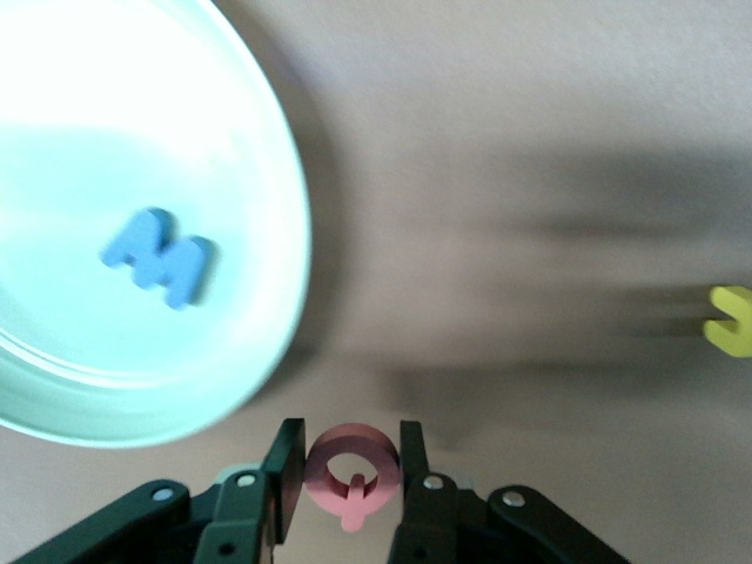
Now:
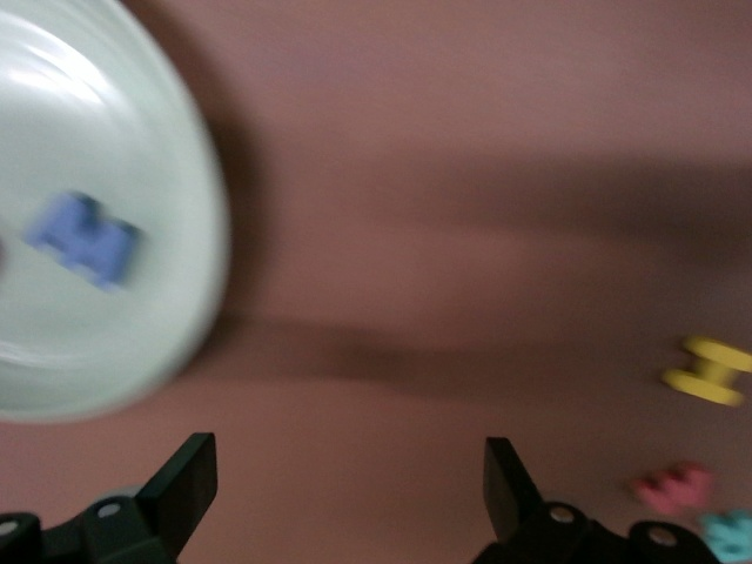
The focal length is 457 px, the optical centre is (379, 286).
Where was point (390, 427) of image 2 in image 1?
[486, 459]
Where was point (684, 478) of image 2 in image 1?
out of view
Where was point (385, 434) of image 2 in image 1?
[480, 466]
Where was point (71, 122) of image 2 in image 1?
[146, 133]
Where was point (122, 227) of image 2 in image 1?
[198, 243]
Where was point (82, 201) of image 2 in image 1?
[157, 216]
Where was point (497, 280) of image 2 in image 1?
[616, 292]
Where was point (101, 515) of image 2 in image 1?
on the gripper
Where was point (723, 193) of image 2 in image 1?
out of view
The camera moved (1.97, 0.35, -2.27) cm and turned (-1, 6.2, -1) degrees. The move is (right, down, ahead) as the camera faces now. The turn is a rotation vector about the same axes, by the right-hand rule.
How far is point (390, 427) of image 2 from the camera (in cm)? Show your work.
Same point in image 1: (486, 459)
Lens distortion: small
Without the rotation = (486, 459) rotated by (1, -6.2, 1) degrees = (432, 448)
Shift in x = 432 - 390 = 42 px
Pixels from centre = 432 - 379 = 53 px
Depth = (focal length * move right - pixels from centre * move ahead) / shift = (457 * 1.97 - 53 * (-2.27)) / 42 = (900.29 - (-120.31)) / 42 = 1020.6 / 42 = 24.3 cm
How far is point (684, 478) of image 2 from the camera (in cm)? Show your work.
Same point in image 1: out of view, so can't triangulate
Estimated depth ≈ 25.2 cm
